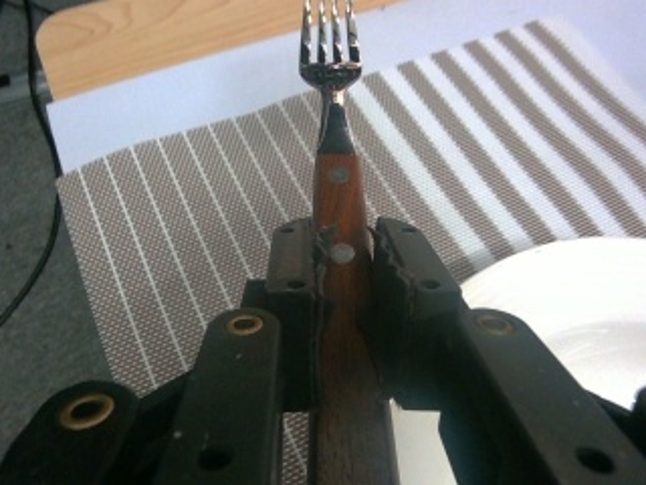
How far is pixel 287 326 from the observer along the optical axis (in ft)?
0.26

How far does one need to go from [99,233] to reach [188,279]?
0.04 m

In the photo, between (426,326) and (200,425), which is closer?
(200,425)

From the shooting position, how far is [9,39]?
104.4cm

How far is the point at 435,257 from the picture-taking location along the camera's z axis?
90mm

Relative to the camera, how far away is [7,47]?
103.3cm

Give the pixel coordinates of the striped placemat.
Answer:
(178,213)

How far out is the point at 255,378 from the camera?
61mm

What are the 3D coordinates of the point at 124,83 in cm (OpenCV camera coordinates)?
(-10.3, -8.2, 22.2)

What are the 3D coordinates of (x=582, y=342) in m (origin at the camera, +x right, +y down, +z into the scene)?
(0.094, 0.036, 0.162)

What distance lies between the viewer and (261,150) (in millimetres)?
212

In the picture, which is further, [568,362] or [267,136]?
[267,136]

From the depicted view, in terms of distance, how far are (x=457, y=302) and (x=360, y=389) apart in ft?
0.08

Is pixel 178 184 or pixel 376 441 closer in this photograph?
pixel 376 441

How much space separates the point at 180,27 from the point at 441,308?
0.877ft

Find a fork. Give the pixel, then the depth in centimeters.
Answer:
[334, 152], 14.3 centimeters

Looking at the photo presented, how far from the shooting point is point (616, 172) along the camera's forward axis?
0.741ft

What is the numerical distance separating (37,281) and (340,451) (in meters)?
0.91

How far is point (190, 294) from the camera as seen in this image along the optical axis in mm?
179
